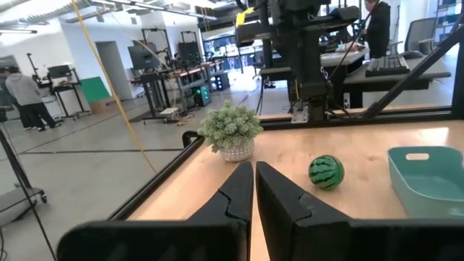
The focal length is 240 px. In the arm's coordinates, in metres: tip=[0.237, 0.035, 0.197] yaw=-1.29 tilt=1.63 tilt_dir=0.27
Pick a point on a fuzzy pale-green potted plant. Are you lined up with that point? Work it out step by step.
Fuzzy pale-green potted plant: at (230, 130)
Spot straight below the gripper: below the picture
Gap right in the picture: about -0.033 m
Gap up in the picture: about 0.413 m
Picture right, in the arm's axes = (cos(yaw), sin(yaw)) = (cos(-1.29), sin(-1.29)) = (0.277, -0.961)
Picture up, in the arm's axes = (-sin(yaw), cos(yaw)) = (0.961, 0.277)
Move = gap right * picture right + gap up * picture up = -0.033 * (0.277, -0.961) + 0.413 * (0.961, 0.277) = (0.388, 0.146) m
Target = tip + move = (0.237, 0.035) + (0.388, 0.146) = (0.625, 0.181) m
Distance to move = sqrt(0.388^2 + 0.146^2) = 0.415 m
Lined up (within 0.02 m)? 0.415 >= 0.02, so no
